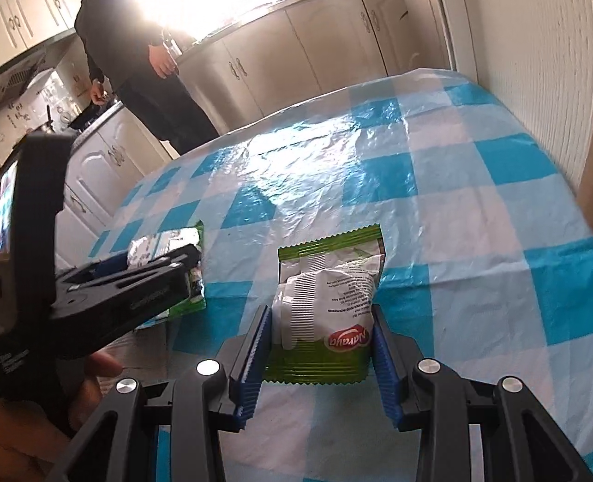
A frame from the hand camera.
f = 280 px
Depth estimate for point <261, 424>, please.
120 mm
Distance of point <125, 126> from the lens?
1575 mm
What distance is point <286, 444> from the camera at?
109 mm
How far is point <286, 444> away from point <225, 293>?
110 mm
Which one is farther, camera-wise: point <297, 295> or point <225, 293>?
Point <225, 293>
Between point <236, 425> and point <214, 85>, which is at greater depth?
Point <214, 85>
